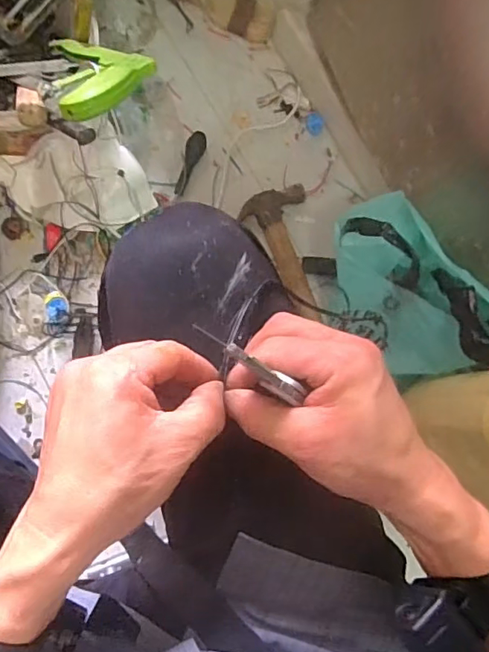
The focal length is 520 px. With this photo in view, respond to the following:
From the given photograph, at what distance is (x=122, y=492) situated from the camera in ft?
0.797

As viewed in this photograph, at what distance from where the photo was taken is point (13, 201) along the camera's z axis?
75.3 centimetres

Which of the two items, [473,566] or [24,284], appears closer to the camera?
[473,566]

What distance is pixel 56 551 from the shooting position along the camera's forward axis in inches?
9.22

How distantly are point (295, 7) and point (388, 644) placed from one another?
832 mm

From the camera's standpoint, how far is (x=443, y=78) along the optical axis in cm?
59.4

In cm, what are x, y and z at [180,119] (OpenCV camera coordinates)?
(-10.2, -31.8, 83.8)

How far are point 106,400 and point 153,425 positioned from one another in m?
0.027

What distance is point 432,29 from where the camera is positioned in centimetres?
57.3

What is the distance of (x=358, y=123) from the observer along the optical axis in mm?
772

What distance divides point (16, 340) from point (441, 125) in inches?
24.12

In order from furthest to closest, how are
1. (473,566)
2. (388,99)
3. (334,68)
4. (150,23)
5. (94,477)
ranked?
(150,23) > (334,68) > (388,99) > (473,566) > (94,477)

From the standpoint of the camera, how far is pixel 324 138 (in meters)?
0.878

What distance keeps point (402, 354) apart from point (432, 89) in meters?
0.311

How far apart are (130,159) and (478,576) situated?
647 mm

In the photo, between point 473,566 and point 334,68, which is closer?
point 473,566

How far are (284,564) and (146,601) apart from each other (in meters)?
0.124

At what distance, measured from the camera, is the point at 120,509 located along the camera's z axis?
0.247 metres

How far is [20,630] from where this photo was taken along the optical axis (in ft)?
0.770

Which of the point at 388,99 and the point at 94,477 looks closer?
the point at 94,477

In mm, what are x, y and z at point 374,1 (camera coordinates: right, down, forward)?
(147, -375, 659)

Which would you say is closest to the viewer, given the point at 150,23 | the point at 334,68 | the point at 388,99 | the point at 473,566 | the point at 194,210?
the point at 473,566

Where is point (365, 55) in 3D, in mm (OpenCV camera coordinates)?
(149, -338, 709)
